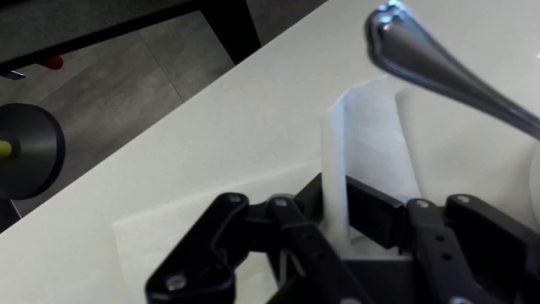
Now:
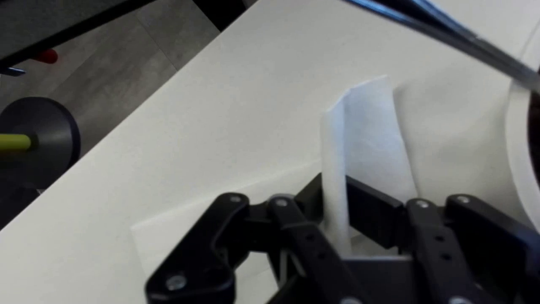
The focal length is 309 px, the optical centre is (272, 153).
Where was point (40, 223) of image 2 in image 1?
[39, 235]
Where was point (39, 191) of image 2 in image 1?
[14, 201]
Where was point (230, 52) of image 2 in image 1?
[266, 71]
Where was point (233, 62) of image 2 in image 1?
[268, 80]
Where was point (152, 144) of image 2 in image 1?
[174, 157]
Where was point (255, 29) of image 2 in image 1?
[293, 49]
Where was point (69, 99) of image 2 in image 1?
[59, 109]
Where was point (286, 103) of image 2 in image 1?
[320, 126]
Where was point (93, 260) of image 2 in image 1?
[94, 281]
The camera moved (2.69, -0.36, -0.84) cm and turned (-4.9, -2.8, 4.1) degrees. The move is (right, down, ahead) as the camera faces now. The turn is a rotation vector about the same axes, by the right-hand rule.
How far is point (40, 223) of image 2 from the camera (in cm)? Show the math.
Same point in image 1: (39, 235)
Lens distortion: small
Without the rotation = (39, 235) rotated by (4.9, 2.8, -4.1) degrees = (71, 220)
Shift in x = 71 - 40 = 31 px
Pixels from centre = 71 - 272 = -201 px
Depth = (focal length * move right - pixels from centre * move ahead) / shift = (309 * 2.69 - (-201) * (-0.84)) / 31 = (831.21 - 168.84) / 31 = 662.37 / 31 = 21.4 cm
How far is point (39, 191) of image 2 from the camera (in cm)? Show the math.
Same point in image 1: (14, 201)
Lens distortion: small
Without the rotation = (14, 201) rotated by (4.9, 2.8, -4.1) degrees = (44, 190)
Shift in x = 44 - 39 = 5 px, too small to triangulate
Depth by eye ≈ 123.6 cm
